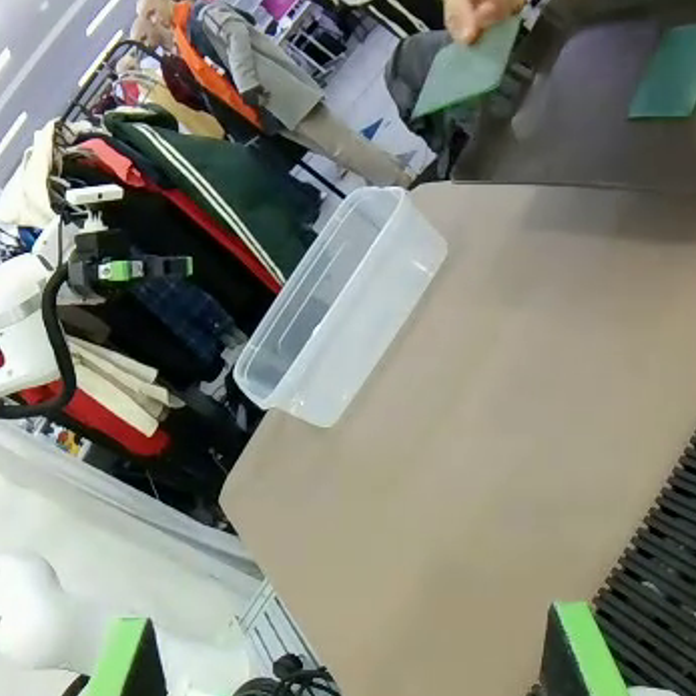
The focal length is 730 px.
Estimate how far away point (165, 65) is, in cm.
335.6
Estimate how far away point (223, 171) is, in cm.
189.6
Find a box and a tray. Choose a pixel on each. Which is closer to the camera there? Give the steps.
Box: pixel (341, 303), depth ≈ 85.1 cm
Tray: pixel (578, 107), depth ≈ 66.3 cm
Depths: 66.3 < 85.1
Answer: tray
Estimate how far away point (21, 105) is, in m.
6.041
